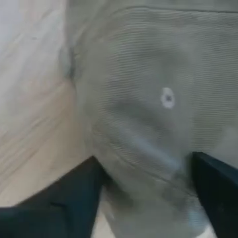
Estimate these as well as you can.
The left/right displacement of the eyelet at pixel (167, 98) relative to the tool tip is 1.1 cm to the right.
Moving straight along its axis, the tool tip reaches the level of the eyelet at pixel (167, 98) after 0.8 cm.
